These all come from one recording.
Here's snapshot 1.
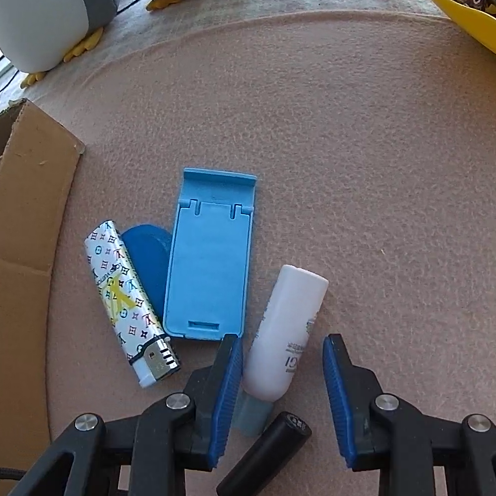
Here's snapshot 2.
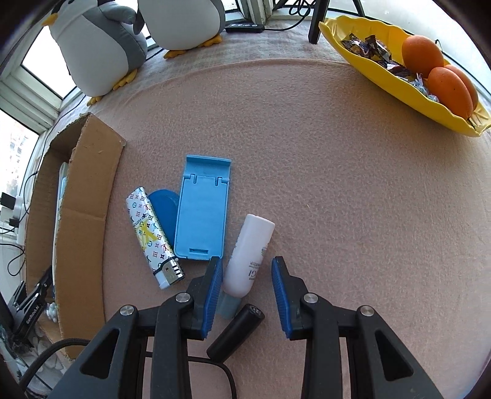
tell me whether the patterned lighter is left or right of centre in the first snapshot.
Left

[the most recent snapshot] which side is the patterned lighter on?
Left

